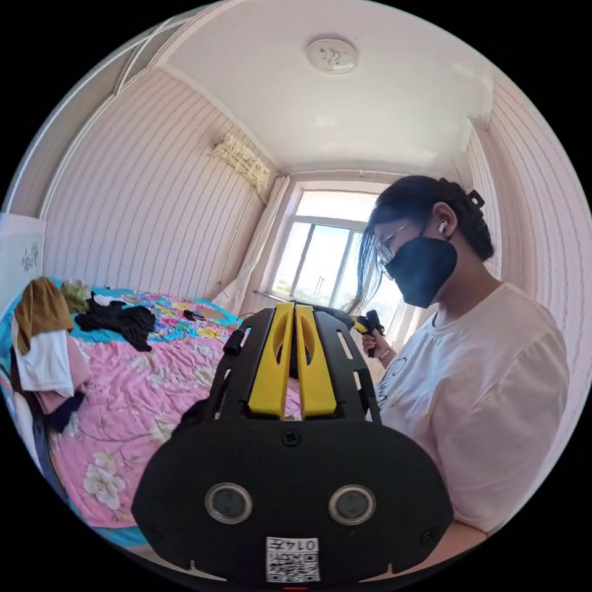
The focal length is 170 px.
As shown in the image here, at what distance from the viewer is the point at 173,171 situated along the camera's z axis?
4.584 feet

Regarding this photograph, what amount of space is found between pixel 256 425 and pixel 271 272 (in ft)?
10.038

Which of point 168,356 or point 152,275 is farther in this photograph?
point 152,275

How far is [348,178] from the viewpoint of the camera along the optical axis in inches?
89.88

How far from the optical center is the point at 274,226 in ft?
9.468

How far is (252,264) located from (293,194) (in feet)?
4.882

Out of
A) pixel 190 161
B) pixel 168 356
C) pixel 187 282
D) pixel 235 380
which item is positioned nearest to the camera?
pixel 235 380

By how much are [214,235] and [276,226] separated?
42.38 inches

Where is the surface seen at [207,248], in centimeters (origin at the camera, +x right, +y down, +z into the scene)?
(-135.6, -79.8, 231.5)

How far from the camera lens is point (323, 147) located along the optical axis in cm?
193.8

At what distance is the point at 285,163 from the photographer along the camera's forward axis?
250.1 centimetres

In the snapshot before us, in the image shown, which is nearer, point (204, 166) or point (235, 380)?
point (235, 380)

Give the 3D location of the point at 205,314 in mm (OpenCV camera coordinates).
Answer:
(-1103, 147, 1893)

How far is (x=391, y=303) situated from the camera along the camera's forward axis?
2.141 metres

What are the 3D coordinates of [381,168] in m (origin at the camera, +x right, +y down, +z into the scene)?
(1.224, -1.968, 1.932)

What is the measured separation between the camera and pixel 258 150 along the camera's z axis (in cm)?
208.6

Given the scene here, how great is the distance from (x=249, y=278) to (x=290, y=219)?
130.9cm

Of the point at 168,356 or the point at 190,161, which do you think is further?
the point at 190,161

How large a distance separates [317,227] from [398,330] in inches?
79.75

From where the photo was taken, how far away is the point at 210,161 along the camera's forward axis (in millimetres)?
1720

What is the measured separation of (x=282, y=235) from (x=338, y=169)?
1.487 metres

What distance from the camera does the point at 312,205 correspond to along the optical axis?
9.312ft

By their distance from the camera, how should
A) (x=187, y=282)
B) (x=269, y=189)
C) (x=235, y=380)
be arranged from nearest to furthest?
(x=235, y=380)
(x=187, y=282)
(x=269, y=189)
